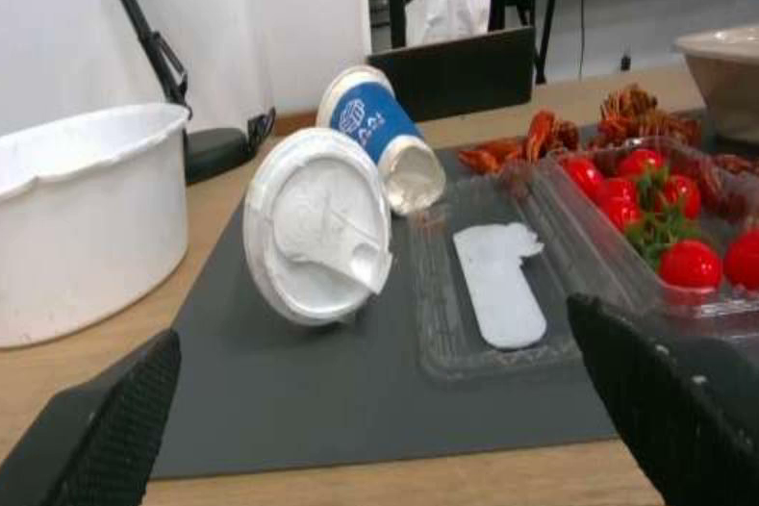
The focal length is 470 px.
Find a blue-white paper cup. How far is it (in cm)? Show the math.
Pixel: (359, 107)
Edges: (334, 80), (437, 198)
Size in the image = √((437 − 334)² + (198 − 80)²) = 157 px
Physical size ≈ 13.4 cm
Depth = focal length × physical size ÷ size in the image = 470 × 13.4 ÷ 157 = 40.1 cm
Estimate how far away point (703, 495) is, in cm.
7.7
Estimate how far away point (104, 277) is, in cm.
34.3
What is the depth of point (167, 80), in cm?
63.8
